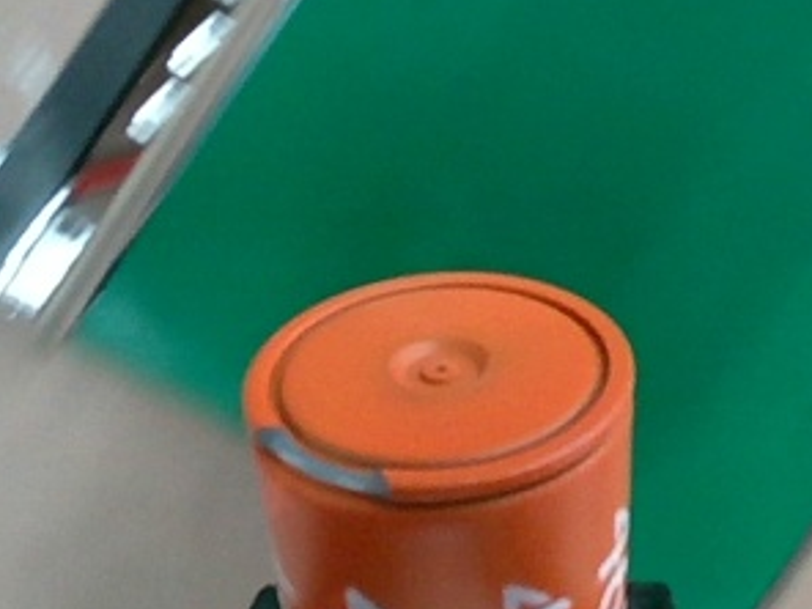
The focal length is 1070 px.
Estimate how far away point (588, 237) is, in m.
0.204
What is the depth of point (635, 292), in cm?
20.9
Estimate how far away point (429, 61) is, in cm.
19.0
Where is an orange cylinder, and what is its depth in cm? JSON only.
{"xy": [443, 418], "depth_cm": 11.6}
